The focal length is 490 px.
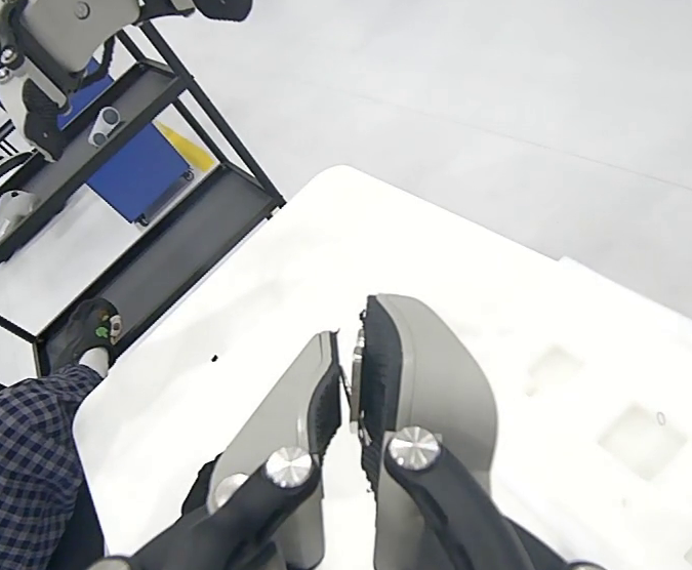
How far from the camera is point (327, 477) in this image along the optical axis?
1.675 feet

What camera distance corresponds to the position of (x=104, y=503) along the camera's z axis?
2.030ft

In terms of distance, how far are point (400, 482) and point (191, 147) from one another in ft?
8.441

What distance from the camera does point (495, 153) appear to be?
158.0cm

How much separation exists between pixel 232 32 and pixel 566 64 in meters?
2.604

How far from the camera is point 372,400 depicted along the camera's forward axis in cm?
11.1

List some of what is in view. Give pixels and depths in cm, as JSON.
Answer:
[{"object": "black rack", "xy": [208, 205], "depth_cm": 141.7}]

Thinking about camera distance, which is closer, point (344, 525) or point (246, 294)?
point (344, 525)

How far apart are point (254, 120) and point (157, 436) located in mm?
2164

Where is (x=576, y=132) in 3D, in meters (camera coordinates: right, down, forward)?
(0.691, -0.463, 1.471)

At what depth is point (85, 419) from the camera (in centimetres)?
74.3

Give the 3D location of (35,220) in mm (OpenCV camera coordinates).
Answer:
(-618, -127, 988)

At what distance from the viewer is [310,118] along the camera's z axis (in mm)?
2283

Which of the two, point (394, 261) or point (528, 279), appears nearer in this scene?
point (528, 279)

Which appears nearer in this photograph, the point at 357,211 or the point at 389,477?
the point at 389,477

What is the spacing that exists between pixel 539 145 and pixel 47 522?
1545mm

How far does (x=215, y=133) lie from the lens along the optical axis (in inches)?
97.04

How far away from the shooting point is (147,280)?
1337 millimetres
